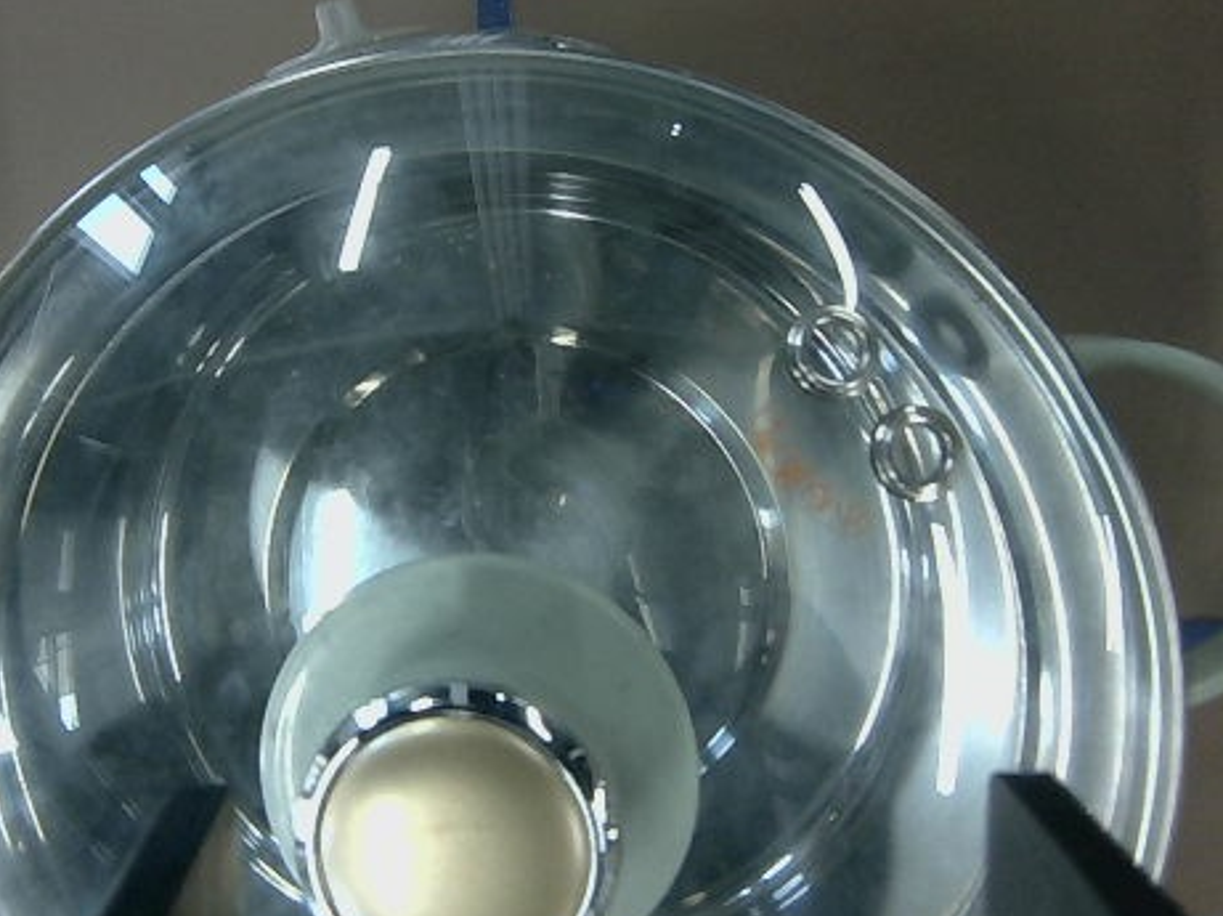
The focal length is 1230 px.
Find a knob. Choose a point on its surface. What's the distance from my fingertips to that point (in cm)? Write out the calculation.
Where the fingertips would meet: at (603, 806), depth ≈ 16.0 cm
Knob: at (454, 845), depth ≈ 16.6 cm
Ahead = object depth - fingertip depth = 16.6 - 16.0 = 0.6 cm
Right of the fingertips ≈ -2.0 cm
Down from the fingertips ≈ 0.8 cm
Distance = √(ahead² + right² + down²) = √(0.6² + (-2.0)² + 0.8²) = 2.2 cm
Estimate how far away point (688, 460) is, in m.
0.31
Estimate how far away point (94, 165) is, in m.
0.36
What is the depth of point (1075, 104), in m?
0.34
